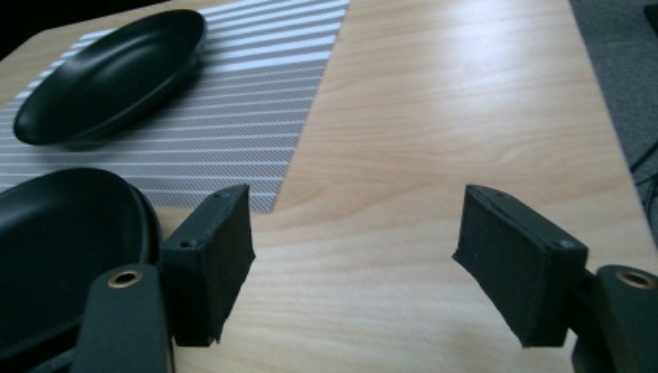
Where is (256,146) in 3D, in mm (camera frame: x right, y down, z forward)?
(-51, -29, 244)

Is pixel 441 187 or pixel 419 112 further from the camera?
pixel 419 112

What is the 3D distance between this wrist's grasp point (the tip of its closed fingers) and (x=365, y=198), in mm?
79

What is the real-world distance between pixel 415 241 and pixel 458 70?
130 millimetres

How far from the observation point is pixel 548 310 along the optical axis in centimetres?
7.0

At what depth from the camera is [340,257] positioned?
17.4cm

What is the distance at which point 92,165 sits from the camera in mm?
299

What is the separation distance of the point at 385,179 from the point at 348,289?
6.7 cm

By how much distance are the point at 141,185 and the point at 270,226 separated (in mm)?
128

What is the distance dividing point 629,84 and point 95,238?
4.052 ft

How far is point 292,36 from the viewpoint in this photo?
12.73 inches

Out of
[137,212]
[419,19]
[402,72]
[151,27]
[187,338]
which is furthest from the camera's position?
[151,27]

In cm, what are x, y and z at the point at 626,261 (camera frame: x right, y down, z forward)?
(12.1, 3.0, 13.5)

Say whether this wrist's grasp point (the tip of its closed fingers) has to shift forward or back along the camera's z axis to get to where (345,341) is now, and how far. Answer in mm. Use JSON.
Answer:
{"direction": "forward", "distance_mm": 37}

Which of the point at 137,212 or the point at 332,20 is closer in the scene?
the point at 137,212

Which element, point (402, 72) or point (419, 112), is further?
point (402, 72)

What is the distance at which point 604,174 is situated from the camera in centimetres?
15.8

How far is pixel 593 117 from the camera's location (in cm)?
17.7

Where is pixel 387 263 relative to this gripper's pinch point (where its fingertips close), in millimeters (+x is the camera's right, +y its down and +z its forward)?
(20, 29, 52)

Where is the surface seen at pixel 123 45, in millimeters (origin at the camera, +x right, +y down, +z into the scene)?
(-244, -169, 400)

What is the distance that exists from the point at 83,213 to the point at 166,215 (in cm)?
5.2

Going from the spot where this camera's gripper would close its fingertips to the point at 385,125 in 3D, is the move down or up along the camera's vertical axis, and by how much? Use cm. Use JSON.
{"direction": "up", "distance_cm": 4.9}

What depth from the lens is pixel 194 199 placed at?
9.11 inches

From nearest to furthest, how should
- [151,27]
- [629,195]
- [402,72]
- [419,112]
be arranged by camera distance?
[629,195] → [419,112] → [402,72] → [151,27]

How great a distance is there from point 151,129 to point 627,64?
123.5 cm

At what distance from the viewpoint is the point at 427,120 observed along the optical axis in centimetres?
21.0

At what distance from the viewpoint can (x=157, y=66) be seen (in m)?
0.368
